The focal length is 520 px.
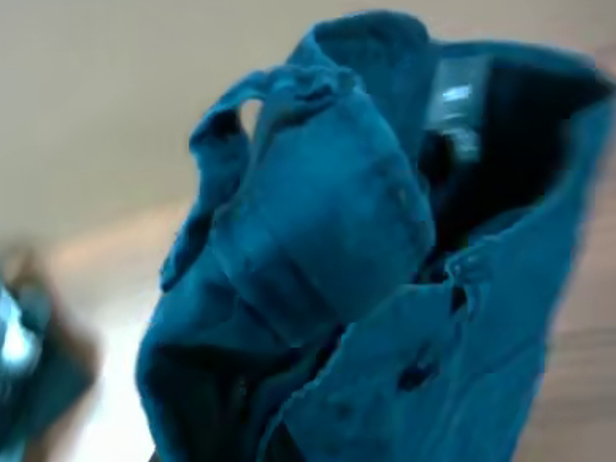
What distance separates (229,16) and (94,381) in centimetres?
41.8

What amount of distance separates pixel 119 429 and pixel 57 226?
257mm

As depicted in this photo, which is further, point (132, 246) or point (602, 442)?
point (132, 246)

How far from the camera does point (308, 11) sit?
1.224 ft

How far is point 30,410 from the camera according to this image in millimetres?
521

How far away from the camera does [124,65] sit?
0.387 metres

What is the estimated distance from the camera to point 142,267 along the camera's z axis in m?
0.591

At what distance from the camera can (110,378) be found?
1.790 feet

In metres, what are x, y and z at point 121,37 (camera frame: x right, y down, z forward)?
(-0.135, -0.140, 0.361)

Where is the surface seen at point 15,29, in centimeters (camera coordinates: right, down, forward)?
(-20.4, -14.1, 33.8)

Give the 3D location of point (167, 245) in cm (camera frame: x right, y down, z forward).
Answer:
(-16.5, 1.7, 58.9)

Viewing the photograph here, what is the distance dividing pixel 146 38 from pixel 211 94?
7.9 centimetres

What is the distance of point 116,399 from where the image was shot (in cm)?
53.2

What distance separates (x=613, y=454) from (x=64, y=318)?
0.564 meters

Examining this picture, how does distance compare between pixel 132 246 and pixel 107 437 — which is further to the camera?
pixel 132 246

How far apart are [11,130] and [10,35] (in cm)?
11.5

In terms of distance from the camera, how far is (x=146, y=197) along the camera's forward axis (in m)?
0.572

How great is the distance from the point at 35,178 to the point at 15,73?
0.511ft

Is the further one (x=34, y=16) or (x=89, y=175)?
(x=89, y=175)

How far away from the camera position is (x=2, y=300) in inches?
22.05

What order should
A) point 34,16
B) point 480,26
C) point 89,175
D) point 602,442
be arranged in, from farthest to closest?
point 89,175 → point 480,26 → point 602,442 → point 34,16

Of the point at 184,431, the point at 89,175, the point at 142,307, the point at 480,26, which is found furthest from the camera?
the point at 142,307

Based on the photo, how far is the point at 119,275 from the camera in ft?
1.970
